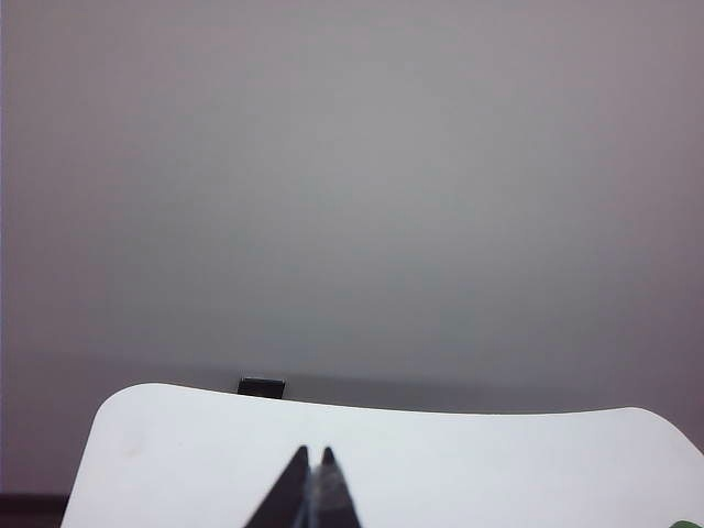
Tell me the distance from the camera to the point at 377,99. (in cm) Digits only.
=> 74.2
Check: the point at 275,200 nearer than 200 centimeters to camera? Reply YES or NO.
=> YES.
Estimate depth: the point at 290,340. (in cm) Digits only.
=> 92.3
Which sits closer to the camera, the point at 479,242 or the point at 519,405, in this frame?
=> point at 479,242
